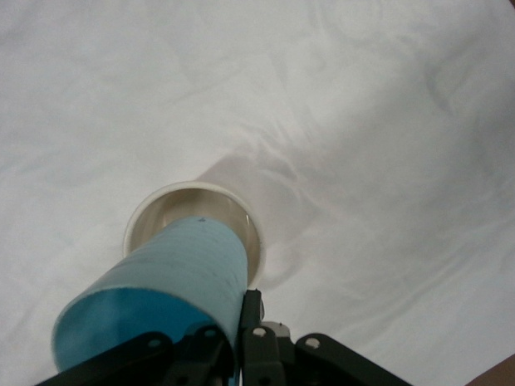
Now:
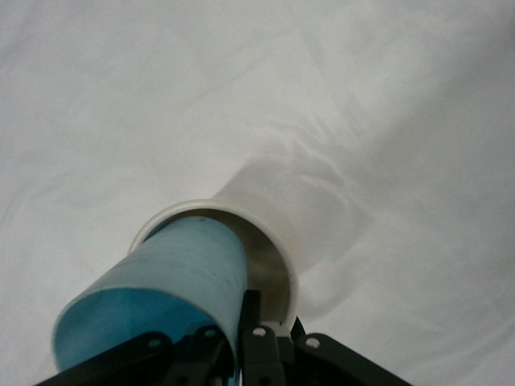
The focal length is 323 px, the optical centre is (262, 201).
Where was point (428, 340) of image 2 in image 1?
[354, 307]
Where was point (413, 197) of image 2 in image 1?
[349, 193]
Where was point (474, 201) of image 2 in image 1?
[394, 199]
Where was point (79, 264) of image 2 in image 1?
[59, 236]
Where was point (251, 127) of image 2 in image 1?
[224, 127]
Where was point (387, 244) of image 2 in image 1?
[328, 229]
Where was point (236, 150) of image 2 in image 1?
[210, 145]
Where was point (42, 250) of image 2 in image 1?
[24, 222]
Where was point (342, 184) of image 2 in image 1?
[295, 179]
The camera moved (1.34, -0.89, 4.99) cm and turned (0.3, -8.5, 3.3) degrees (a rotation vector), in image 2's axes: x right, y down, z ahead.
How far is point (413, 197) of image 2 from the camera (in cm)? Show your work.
In image 1: (349, 193)
Lens distortion: small
Without the rotation = (349, 193) rotated by (-0.3, 8.5, -3.3) degrees = (402, 188)
Parallax in x = 402 - 413 = -11 px
Pixels from centre = 402 - 262 = 140 px
Depth = (focal length * move right - pixels from centre * move ahead) / parallax = (323 * 1.34 - 140 * 4.99) / (-11) = (432.82 - 698.6) / (-11) = -265.78 / (-11) = 24.2 cm
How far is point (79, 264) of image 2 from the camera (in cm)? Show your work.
In image 1: (59, 236)
Lens distortion: small
Without the rotation = (59, 236) rotated by (-0.3, 8.5, -3.3) degrees = (123, 244)
Parallax in x = 123 - 79 = 44 px
Pixels from centre = 123 - 262 = -139 px
Depth = (focal length * move right - pixels from centre * move ahead) / parallax = (323 * 1.34 - (-139) * 4.99) / 44 = (432.82 - (-693.61)) / 44 = 1126.43 / 44 = 25.6 cm
